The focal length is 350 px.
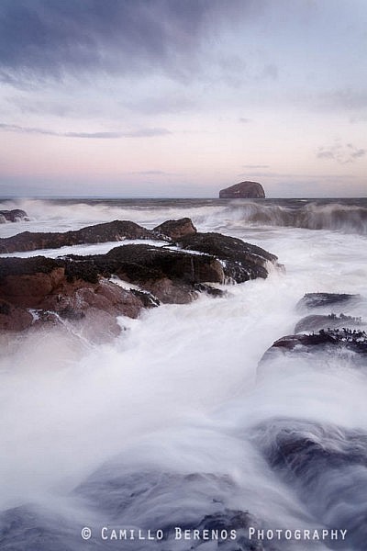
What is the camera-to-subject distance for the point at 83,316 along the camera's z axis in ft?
20.5

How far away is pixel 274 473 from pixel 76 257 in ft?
26.5

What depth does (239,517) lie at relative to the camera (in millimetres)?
2652

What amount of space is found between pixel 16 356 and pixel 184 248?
7.46m

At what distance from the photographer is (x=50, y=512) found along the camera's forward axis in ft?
9.46

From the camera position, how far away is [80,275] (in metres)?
7.15

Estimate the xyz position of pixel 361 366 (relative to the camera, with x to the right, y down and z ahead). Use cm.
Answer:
(251, 129, 496)

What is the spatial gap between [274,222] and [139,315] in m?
26.2

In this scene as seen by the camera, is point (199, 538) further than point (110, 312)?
No

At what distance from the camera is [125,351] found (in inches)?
246

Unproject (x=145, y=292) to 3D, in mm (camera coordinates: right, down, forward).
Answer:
(-878, 391, 8102)

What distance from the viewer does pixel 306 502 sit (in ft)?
9.82

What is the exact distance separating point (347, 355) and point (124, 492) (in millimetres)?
3661

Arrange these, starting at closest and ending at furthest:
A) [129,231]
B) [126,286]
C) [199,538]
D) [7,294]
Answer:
[199,538], [7,294], [126,286], [129,231]

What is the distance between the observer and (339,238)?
22.2 meters

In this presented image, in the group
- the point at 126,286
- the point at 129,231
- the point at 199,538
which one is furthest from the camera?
the point at 129,231

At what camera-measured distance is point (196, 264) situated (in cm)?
927

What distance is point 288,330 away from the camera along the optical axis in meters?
7.29

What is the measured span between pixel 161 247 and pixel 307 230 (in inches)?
694

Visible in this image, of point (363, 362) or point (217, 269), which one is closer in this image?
point (363, 362)

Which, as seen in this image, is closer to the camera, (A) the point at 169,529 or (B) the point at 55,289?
(A) the point at 169,529

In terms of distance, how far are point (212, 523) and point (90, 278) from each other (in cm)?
533

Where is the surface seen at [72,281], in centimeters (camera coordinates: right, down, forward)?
(-219, 12, 691)
